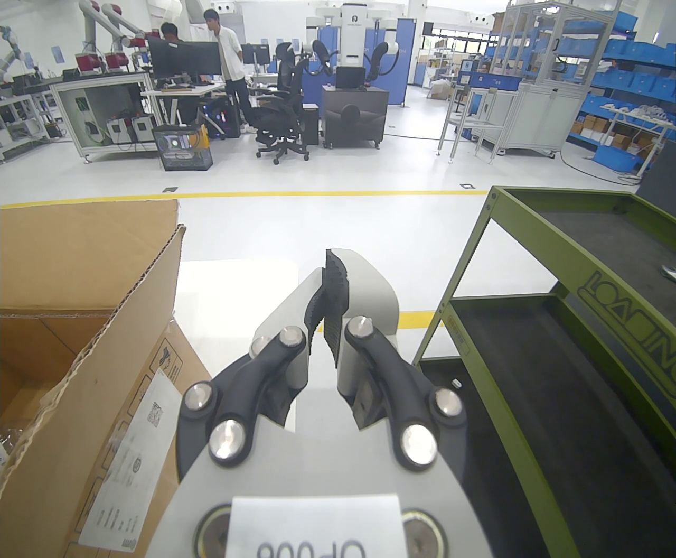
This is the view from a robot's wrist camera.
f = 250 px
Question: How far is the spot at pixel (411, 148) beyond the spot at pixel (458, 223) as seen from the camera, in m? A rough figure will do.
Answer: 1.3

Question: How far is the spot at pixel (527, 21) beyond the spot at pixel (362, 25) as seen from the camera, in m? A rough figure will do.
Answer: 0.8

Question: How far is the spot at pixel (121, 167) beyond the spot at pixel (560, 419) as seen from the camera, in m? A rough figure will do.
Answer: 2.4

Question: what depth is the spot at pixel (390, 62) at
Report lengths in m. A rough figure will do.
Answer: 2.9

